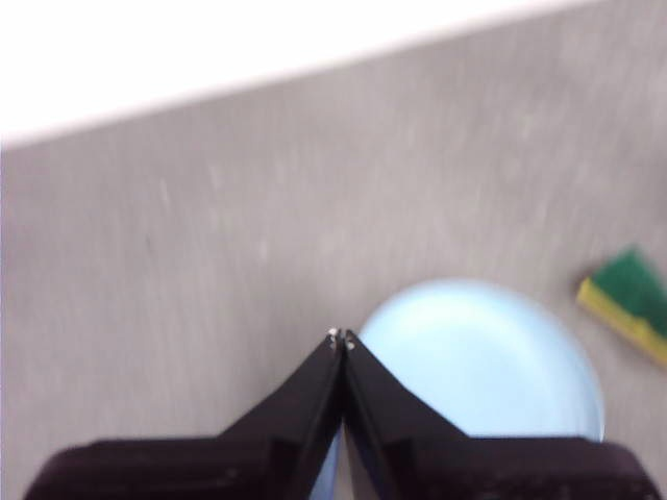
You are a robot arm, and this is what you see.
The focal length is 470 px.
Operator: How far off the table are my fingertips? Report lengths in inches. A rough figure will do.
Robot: 11
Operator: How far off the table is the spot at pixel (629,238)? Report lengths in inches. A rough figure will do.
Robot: 0
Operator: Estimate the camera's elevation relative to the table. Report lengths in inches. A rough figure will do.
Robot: 16
